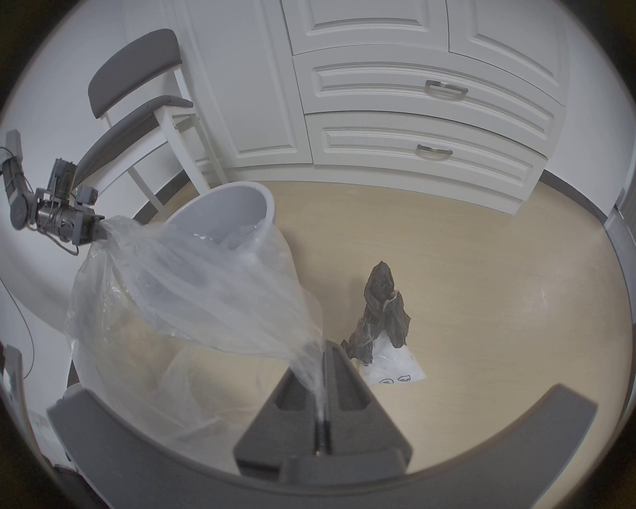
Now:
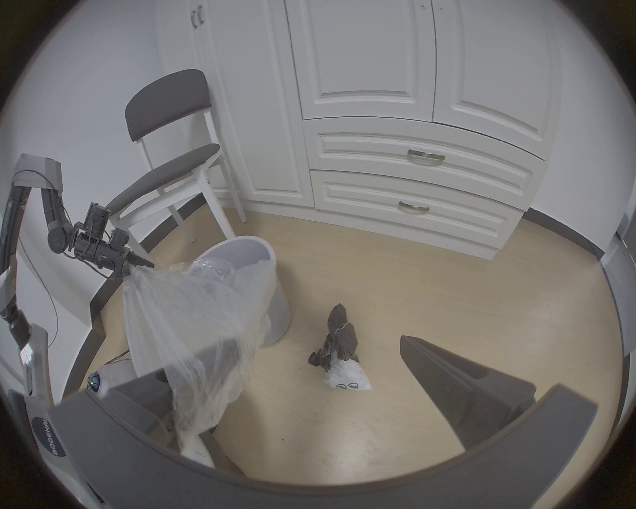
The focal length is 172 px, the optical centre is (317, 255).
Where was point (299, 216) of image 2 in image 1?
[294, 177]
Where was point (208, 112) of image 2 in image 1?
[178, 70]
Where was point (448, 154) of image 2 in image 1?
[470, 87]
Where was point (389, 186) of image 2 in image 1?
[405, 125]
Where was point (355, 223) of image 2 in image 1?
[363, 178]
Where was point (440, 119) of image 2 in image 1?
[458, 49]
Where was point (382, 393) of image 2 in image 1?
[435, 379]
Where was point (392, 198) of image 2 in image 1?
[408, 141]
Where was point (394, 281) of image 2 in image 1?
[422, 238]
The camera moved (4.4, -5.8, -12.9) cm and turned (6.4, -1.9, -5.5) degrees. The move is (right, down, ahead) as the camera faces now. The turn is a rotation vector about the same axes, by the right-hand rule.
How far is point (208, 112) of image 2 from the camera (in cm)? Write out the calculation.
Same point in image 1: (178, 70)
Lens distortion: too large to triangulate
Depth by eye ≈ 49.5 cm
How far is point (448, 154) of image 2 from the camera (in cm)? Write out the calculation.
Same point in image 1: (470, 87)
Lens distortion: too large to triangulate
Depth by eye ≈ 37.3 cm
